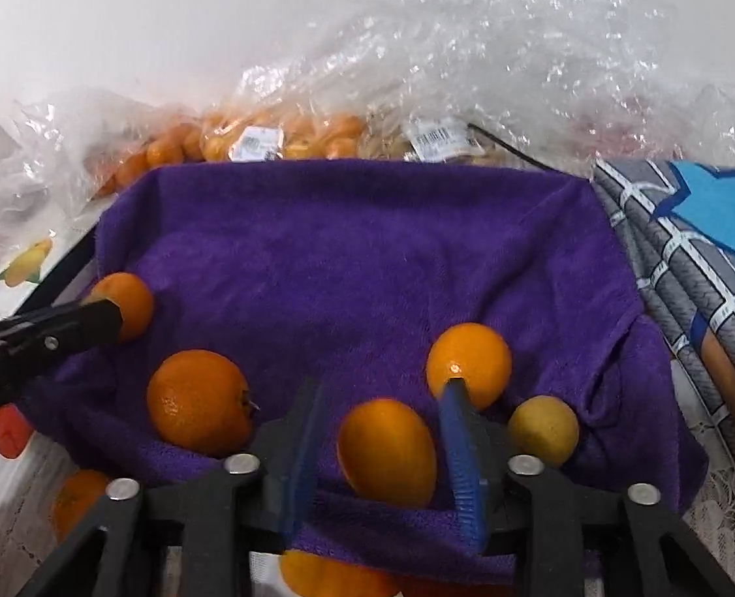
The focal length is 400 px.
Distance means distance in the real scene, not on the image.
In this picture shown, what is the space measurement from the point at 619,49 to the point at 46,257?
56.0 cm

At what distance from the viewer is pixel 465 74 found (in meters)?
0.293

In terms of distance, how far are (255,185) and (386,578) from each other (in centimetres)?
25.3

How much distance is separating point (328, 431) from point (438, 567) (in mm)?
70

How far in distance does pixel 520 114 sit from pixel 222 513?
309mm

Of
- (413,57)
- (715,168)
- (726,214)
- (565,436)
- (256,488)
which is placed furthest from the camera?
(413,57)

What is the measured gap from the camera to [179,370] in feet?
0.433

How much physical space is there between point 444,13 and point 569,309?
0.951 ft

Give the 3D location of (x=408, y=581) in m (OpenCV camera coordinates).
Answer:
(0.013, 0.096, 0.111)

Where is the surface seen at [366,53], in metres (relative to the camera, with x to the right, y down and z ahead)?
(-0.003, -0.225, 0.321)

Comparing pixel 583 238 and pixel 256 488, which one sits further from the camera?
pixel 583 238

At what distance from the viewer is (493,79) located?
0.290 m

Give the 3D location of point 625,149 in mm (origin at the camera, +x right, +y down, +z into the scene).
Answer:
(198, -115, 249)

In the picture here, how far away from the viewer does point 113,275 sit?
0.635 feet

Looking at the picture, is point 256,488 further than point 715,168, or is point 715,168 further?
point 715,168

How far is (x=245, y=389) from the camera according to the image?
5.63 inches

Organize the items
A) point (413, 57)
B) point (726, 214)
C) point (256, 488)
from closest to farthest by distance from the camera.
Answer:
point (256, 488)
point (726, 214)
point (413, 57)

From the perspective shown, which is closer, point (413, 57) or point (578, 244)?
point (578, 244)

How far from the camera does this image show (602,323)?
14.5cm

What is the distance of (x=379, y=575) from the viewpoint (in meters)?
0.114

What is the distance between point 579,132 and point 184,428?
0.323 metres

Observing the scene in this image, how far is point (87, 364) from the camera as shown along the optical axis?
0.182m

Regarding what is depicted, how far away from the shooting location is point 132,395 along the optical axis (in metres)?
0.170
